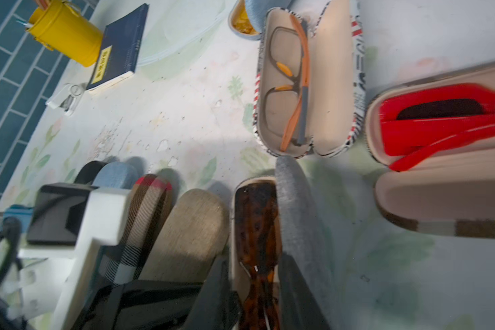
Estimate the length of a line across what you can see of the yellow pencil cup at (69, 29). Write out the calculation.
Physical size ≈ 9.2 cm
Opposite edges: (56, 49), (80, 13)
Apparent size = √((80 - 56)² + (49 - 13)²) = 43 px
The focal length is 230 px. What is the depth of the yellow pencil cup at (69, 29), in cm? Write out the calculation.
Depth = focal length × physical size / apparent size = 230 × 9.2 / 43 = 49.2 cm
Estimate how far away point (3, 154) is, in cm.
56.9
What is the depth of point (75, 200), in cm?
13.1
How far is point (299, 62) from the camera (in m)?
0.231
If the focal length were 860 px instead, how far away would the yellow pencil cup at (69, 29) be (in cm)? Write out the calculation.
Depth = focal length × physical size / apparent size = 860 × 9.2 / 43 = 184.0 cm
